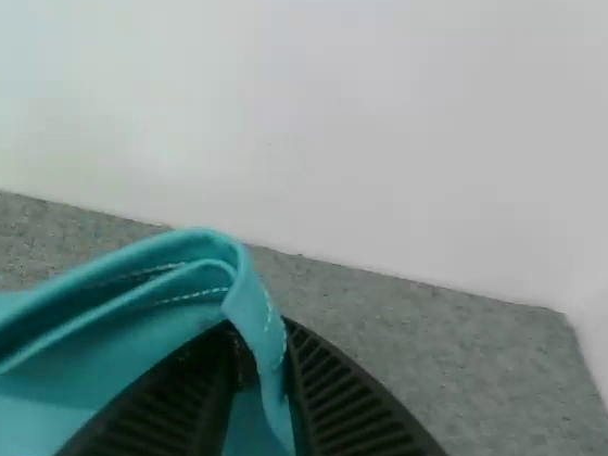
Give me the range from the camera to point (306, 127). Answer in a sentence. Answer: The distance from the camera to point (306, 127) is 44.9 cm.
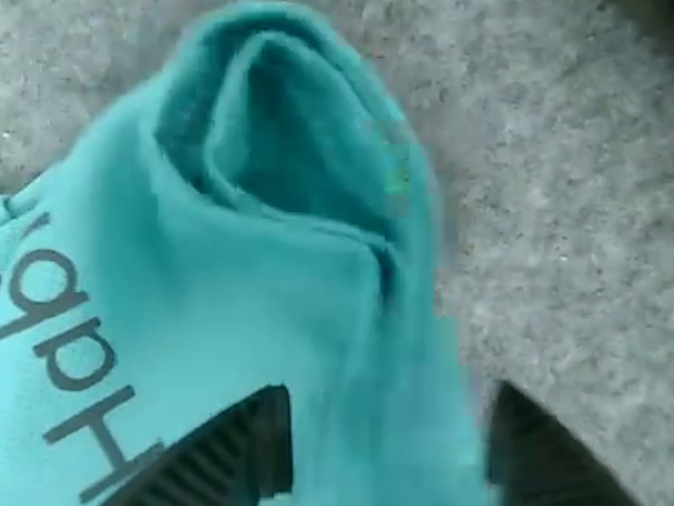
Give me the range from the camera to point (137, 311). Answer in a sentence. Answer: The distance from the camera to point (137, 311) is 14.8 cm.
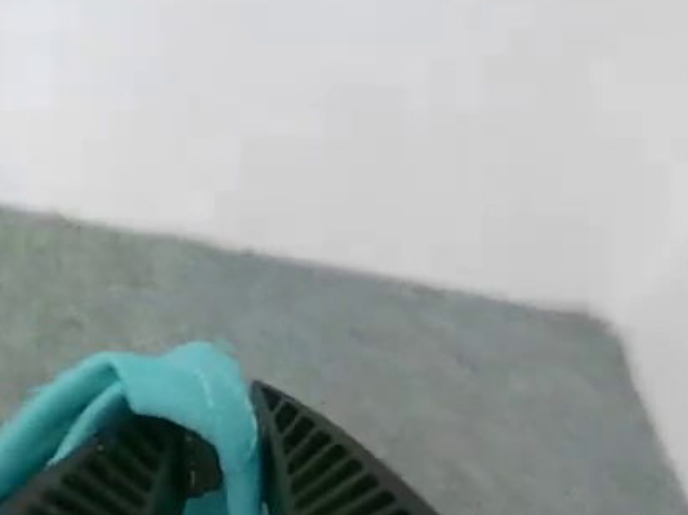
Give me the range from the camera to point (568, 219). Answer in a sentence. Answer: The distance from the camera to point (568, 219) is 63.4 cm.
